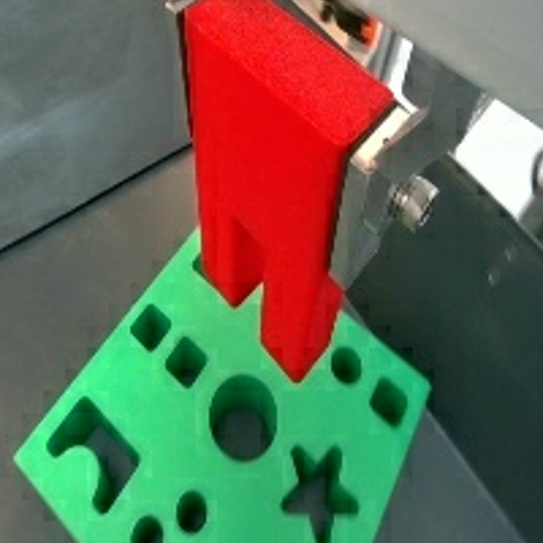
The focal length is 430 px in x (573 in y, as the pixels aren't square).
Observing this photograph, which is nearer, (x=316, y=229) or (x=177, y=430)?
(x=316, y=229)

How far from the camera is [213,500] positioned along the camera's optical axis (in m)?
0.297

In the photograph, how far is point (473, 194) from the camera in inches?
12.89

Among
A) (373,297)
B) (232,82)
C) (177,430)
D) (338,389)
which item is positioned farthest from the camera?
(373,297)

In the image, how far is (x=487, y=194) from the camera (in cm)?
32.1

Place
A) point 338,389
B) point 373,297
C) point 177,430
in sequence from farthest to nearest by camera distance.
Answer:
point 373,297 → point 338,389 → point 177,430

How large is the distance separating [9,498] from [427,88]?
374 millimetres

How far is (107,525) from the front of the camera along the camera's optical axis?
0.926ft

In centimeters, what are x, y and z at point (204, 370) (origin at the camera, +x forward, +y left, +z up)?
(33.8, 5.3, -5.9)

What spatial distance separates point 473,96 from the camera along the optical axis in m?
0.088

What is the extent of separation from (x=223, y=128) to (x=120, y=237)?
0.338m

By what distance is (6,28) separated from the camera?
40.9cm

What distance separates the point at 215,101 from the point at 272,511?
0.234m

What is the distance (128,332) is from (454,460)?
29.3 cm

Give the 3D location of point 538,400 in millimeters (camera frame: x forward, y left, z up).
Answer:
(325, -200, -72)

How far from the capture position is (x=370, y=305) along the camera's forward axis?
0.422 metres

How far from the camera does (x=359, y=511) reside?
304 mm

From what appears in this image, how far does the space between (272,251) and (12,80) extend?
39.9 cm

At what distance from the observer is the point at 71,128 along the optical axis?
1.453 feet

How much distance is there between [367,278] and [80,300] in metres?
0.282

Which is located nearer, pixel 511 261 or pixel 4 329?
pixel 511 261

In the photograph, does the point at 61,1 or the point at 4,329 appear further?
the point at 61,1

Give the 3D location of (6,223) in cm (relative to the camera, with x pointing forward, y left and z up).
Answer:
(41.7, 27.0, 3.6)
